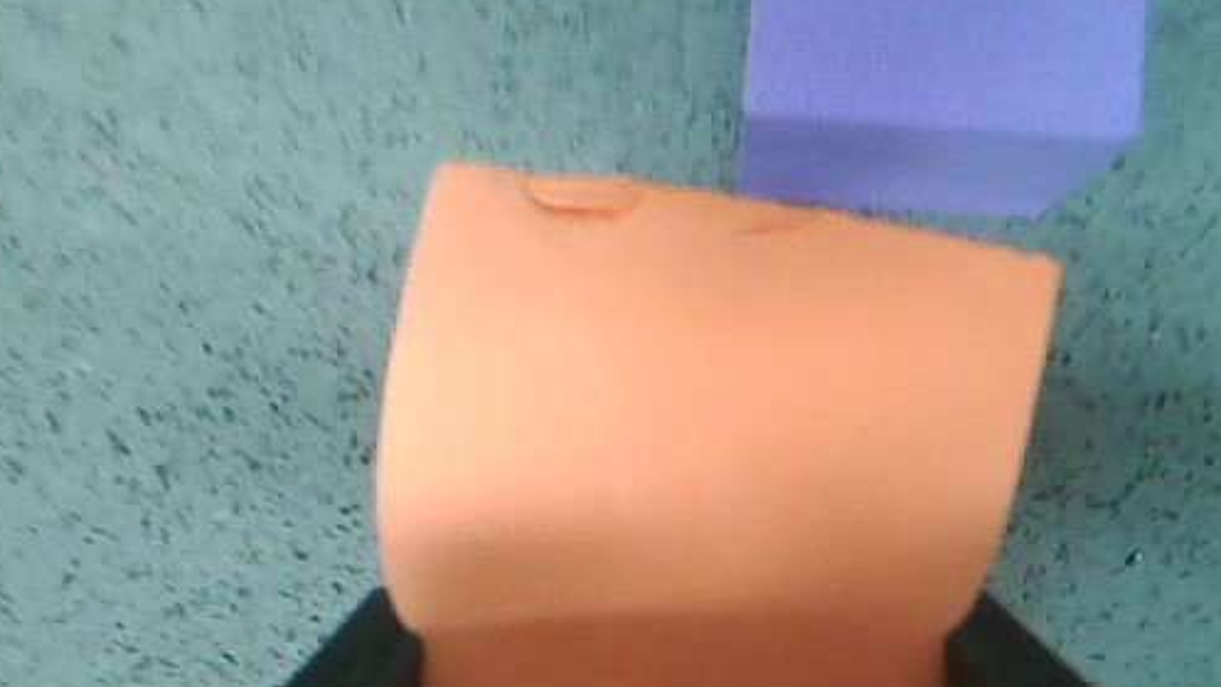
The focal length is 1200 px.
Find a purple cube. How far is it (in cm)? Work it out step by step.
Location: (953, 1)
Endpoints: (751, 18), (1144, 38)
Size in pixels = sqrt((1144 - 751)^2 + (38 - 18)^2) = 394 px
True size: about 6.0 cm
Distance from the camera = focal length * true size / size in pixels = 1200 * 6.0 / 394 = 18.3 cm
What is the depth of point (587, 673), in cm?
10.4
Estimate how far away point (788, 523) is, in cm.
10.4
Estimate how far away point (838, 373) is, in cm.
10.6
